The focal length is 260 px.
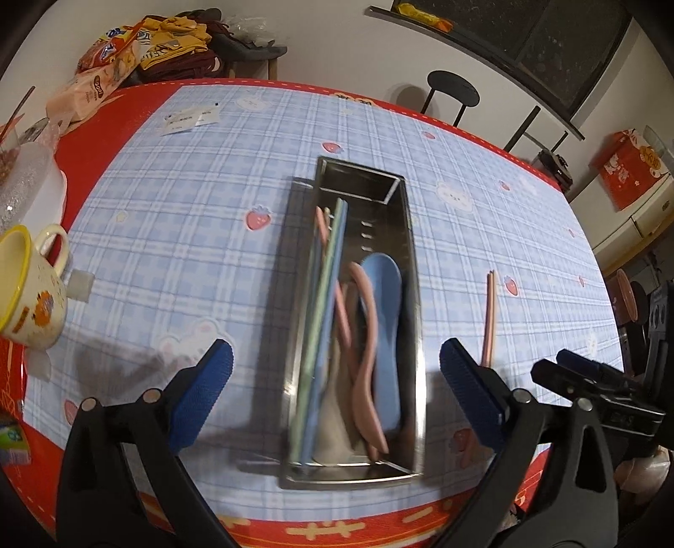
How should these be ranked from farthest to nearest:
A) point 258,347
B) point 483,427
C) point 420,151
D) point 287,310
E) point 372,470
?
point 420,151 > point 287,310 > point 258,347 > point 372,470 > point 483,427

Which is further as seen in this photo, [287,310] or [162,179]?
[162,179]

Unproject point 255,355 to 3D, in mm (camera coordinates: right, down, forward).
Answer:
(-63, 65, 186)

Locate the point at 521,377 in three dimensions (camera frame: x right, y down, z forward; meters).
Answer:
(0.217, 0.125, 0.229)

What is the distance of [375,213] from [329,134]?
0.159 metres

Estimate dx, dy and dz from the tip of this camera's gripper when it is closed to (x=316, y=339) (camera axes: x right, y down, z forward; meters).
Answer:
(-0.015, 0.015, 0.052)

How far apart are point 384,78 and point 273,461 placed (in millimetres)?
1352

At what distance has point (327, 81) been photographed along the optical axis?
38.62 inches

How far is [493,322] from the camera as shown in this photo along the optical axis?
0.252m

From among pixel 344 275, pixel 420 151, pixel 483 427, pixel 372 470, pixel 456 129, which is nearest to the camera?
pixel 483 427

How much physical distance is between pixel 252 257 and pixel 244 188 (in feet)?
0.291

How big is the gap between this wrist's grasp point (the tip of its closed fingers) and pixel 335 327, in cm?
7.4

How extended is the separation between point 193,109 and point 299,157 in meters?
0.214

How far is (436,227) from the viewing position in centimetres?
30.1

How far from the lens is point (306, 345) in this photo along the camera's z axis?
179 millimetres

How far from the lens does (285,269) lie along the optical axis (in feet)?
0.744

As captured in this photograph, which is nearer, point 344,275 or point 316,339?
point 316,339

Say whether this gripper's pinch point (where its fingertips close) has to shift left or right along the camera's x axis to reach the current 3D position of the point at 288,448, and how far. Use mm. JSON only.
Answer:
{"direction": "left", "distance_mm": 30}

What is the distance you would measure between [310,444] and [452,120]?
146.1 centimetres

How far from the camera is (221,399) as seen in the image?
162mm

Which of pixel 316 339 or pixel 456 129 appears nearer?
pixel 316 339

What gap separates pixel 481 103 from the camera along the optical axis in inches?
39.76

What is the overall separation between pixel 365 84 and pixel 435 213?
41.68 inches

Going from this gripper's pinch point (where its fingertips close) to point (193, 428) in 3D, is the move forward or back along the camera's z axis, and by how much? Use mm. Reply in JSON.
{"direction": "back", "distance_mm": 64}

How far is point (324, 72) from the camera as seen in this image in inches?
36.81

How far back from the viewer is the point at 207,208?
0.236m

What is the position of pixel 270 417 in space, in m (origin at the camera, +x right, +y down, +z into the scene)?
(-0.050, 0.109, 0.166)
